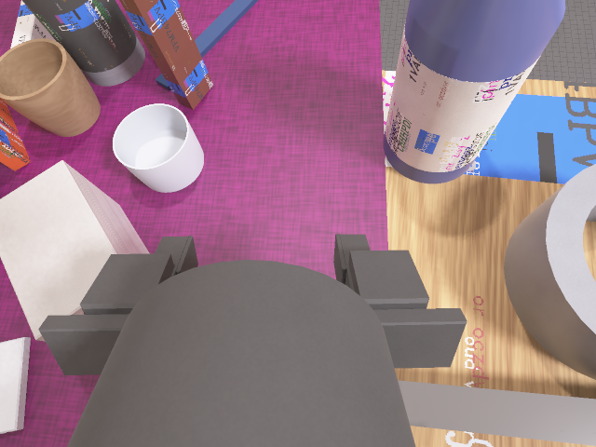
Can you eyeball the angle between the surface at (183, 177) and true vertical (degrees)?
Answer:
3 degrees.
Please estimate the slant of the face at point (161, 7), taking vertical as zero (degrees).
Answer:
0 degrees.
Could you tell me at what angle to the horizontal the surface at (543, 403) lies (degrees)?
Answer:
0 degrees.
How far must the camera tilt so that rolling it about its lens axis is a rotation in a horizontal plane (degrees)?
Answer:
23 degrees.
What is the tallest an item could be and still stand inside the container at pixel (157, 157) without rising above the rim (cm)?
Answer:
2.6 centimeters.
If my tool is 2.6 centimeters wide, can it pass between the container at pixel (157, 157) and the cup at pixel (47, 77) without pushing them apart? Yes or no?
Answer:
Yes.
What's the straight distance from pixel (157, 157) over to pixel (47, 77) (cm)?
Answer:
11.6 centimeters.
